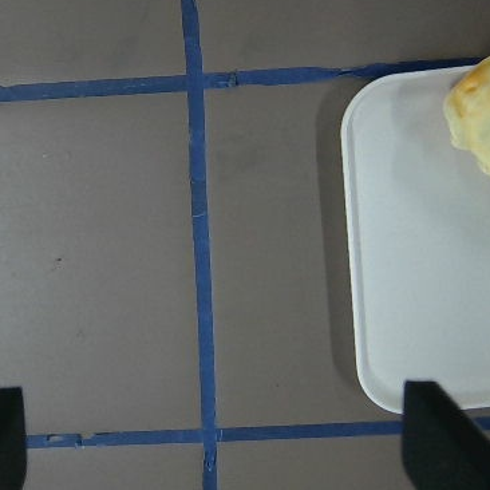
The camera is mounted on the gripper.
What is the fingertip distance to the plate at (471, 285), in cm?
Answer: 30.3 cm.
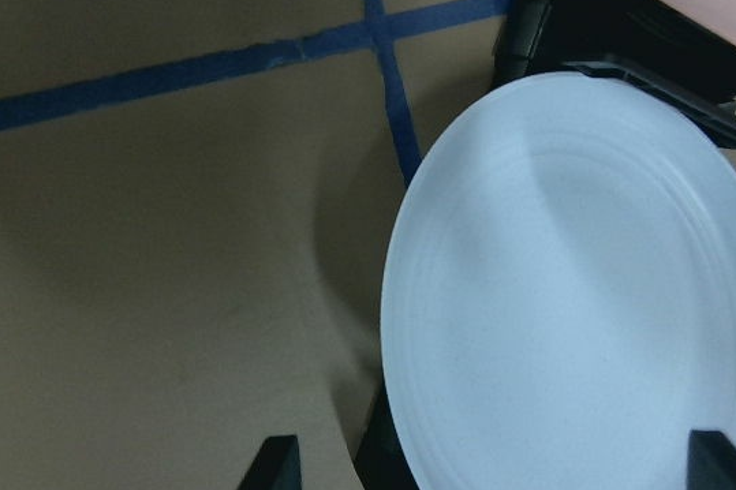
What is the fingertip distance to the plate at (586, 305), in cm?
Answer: 12.3 cm.
